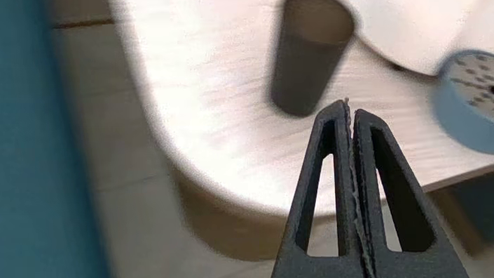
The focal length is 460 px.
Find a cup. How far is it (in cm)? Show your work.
Position in the image: (307, 54)
Edges: (274, 48), (340, 59)
Span in the image = sqrt((340 - 274)^2 + (59 - 48)^2) = 67 px
True span: about 6.6 cm
Distance = focal length * true span / span in the image = 460 * 6.6 / 67 = 45.3 cm
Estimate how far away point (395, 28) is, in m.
0.553
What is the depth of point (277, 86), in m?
0.480
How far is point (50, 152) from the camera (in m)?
0.725
